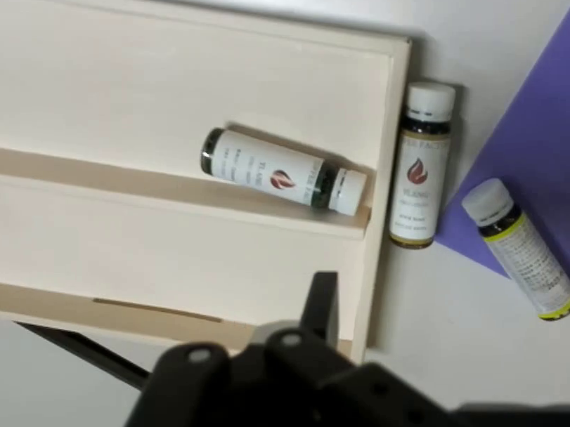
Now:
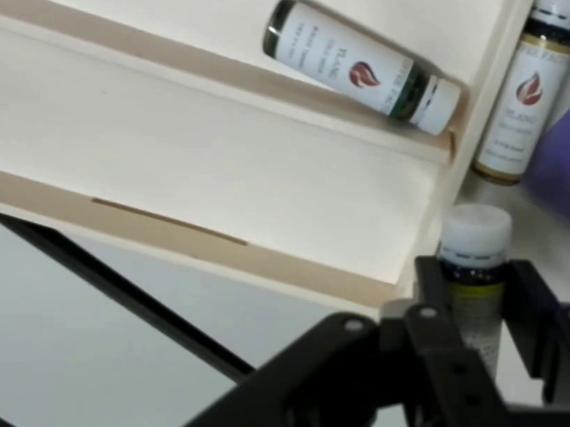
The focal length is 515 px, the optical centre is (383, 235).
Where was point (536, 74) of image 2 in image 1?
[418, 159]
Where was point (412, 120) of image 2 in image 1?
[330, 206]
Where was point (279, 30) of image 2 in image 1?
[211, 155]
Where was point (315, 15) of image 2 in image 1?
[240, 139]
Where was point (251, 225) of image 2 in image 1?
[224, 305]
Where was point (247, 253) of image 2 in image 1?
[222, 329]
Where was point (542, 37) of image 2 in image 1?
[418, 130]
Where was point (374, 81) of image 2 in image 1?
[291, 183]
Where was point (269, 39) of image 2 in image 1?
[205, 162]
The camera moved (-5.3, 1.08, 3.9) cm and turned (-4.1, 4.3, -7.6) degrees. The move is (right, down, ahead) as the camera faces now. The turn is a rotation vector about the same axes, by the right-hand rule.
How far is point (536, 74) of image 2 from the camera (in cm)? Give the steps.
Match in image 1: (418, 159)
Lens distortion: small
Without the rotation = (418, 159) rotated by (4.1, -4.3, 7.6) degrees = (392, 124)
Shift in x = 392 − 536 = -144 px
Pixels from centre = 392 − 383 = 9 px
Depth = (focal length × move right − pixels from centre × move ahead) ÷ shift = (515 × (-5.3) − 9 × 3.9) ÷ (-144) = (-2729.5 − 35.1) ÷ (-144) = -2764.6 ÷ (-144) = 19.2 cm
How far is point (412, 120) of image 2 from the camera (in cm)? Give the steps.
Match in image 1: (330, 206)
Lens distortion: small
Without the rotation = (330, 206) rotated by (4.1, -4.3, 7.6) degrees = (297, 159)
Shift in x = 297 − 412 = -115 px
Pixels from centre = 297 − 383 = -86 px
Depth = (focal length × move right − pixels from centre × move ahead) ÷ shift = (515 × (-5.3) − (-86) × 3.9) ÷ (-115) = (-2729.5 − (-335.4)) ÷ (-115) = -2394.1 ÷ (-115) = 20.8 cm
